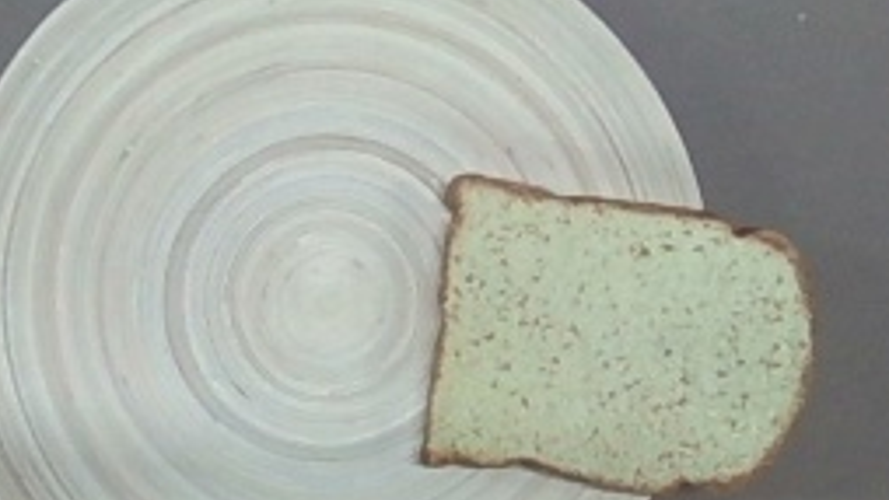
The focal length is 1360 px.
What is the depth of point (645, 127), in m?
0.514
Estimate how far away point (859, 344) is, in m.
0.569
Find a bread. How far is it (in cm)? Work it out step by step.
Pixel: (624, 347)
Edges: (442, 318), (810, 369)
Size in the image = √((810 - 442)² + (369 - 318)²) = 372 px
Actual size ≈ 13.9 cm
Distance from the camera = focal length × actual size / size in the image = 1360 × 13.9 / 372 = 50.8 cm
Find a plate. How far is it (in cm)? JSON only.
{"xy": [190, 277], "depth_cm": 54.9}
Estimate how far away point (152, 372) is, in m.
0.553
